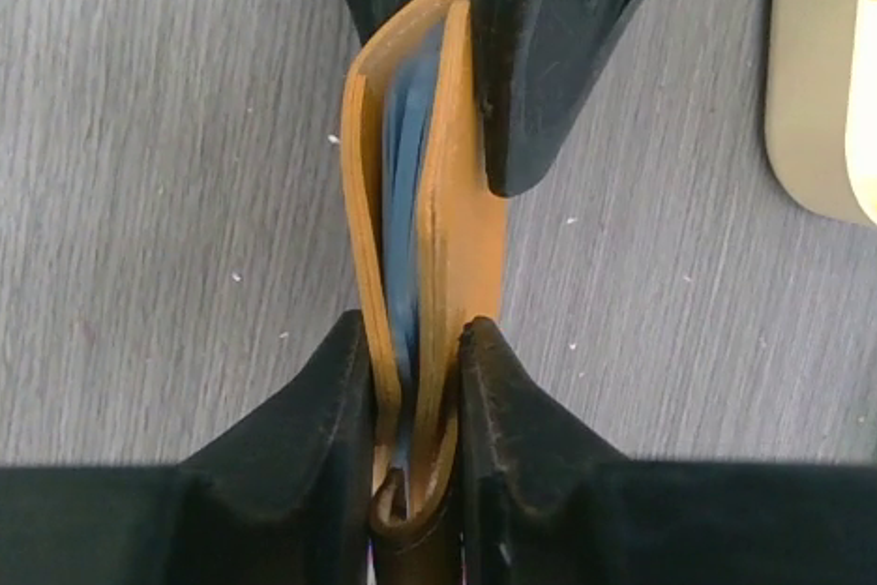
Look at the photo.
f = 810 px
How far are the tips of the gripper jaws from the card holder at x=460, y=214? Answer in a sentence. The gap from the gripper tips to the card holder at x=460, y=214 is around 1.2 inches.
